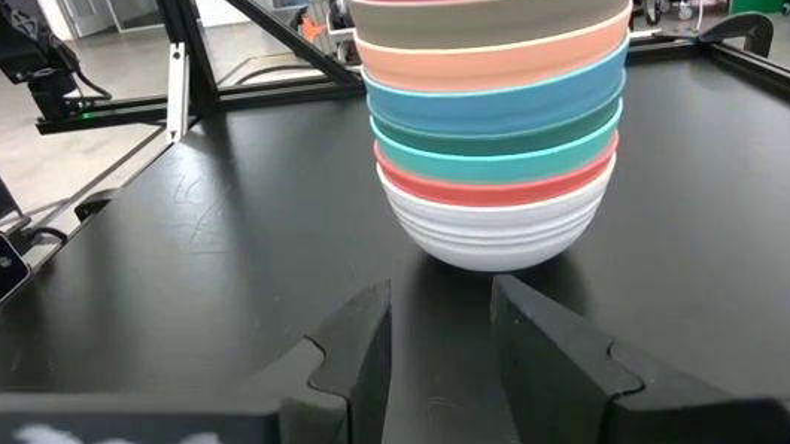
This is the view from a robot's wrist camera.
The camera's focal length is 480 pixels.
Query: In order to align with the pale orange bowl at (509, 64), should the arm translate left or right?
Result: right
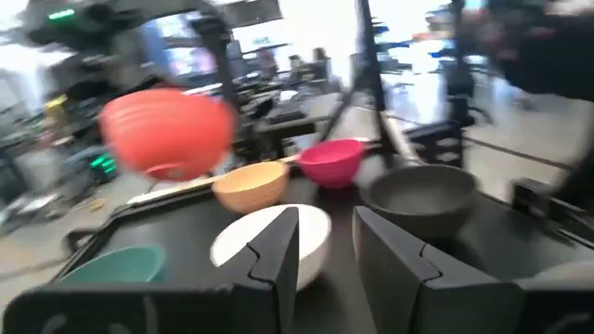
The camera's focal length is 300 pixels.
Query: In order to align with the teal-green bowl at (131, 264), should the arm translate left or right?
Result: left
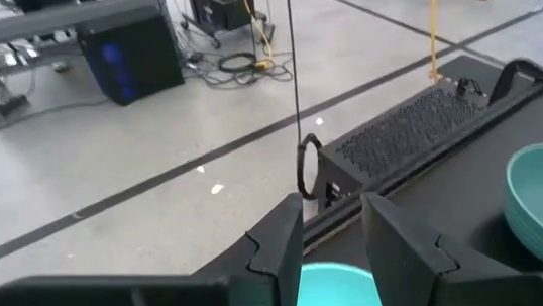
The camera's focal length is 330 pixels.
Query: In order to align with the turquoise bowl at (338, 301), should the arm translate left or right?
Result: right
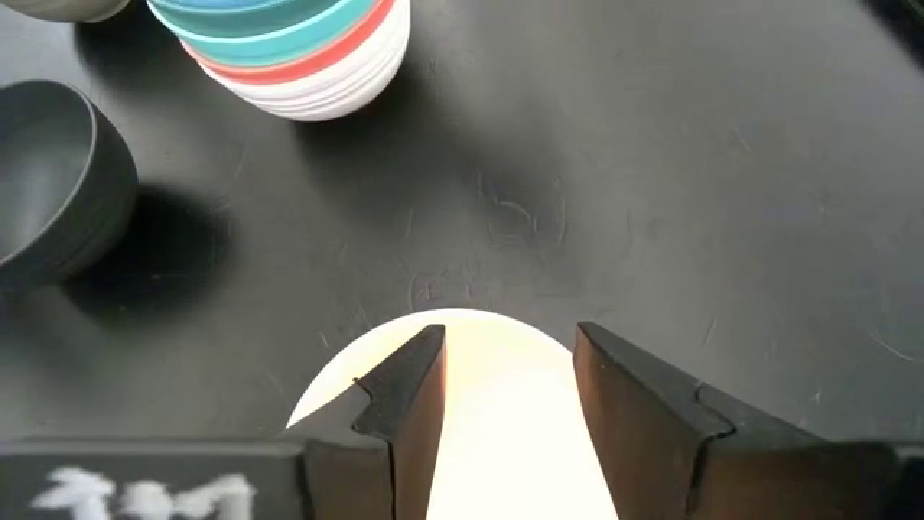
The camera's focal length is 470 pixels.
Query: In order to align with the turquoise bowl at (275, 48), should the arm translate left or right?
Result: left
